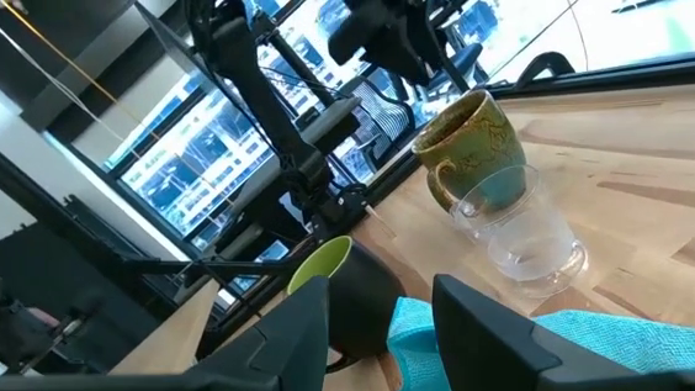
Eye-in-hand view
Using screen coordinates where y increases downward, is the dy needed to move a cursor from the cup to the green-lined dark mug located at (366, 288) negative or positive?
positive
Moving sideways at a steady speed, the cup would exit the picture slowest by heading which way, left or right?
left
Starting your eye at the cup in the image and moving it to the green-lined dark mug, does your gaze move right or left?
left
